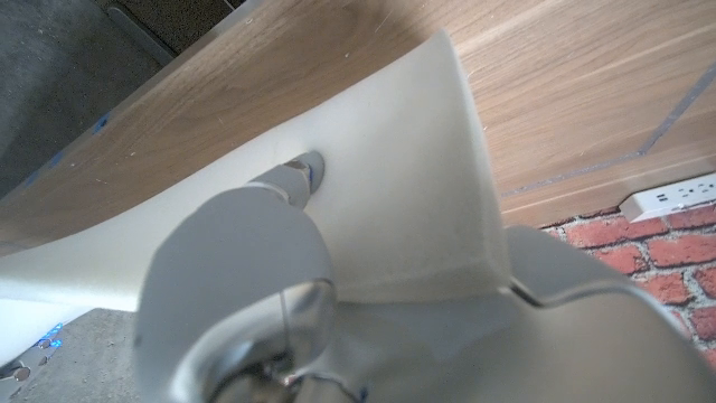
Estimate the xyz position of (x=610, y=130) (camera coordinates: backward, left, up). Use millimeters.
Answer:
(-361, -374, 103)

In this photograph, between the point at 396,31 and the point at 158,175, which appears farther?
the point at 158,175

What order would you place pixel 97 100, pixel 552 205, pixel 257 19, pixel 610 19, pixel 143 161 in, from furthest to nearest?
pixel 97 100, pixel 552 205, pixel 143 161, pixel 610 19, pixel 257 19

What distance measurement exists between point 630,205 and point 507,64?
1.990 feet

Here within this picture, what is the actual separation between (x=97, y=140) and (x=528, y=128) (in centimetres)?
52.7

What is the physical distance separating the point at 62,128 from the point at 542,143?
1.273 m

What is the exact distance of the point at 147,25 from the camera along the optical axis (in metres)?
1.041

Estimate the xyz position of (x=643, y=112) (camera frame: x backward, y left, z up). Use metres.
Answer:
(-0.337, -0.394, 0.118)

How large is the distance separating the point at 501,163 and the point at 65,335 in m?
1.034

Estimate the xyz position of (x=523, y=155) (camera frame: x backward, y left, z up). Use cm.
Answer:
(-39.3, -26.9, 7.7)

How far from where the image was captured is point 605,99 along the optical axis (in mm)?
308

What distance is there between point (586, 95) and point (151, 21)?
4.788ft

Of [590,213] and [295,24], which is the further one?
[590,213]

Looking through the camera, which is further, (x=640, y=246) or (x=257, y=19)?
(x=640, y=246)

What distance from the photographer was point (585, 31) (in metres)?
0.233

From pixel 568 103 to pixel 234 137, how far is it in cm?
41.0

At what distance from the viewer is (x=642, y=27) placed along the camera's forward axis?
23.5 cm

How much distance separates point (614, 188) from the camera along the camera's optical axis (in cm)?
53.7

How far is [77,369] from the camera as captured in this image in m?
0.619

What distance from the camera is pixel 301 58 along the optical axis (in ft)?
0.737

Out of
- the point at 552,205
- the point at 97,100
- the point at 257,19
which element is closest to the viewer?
the point at 257,19

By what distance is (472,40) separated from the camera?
0.229 m

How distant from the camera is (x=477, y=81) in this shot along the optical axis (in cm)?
26.6
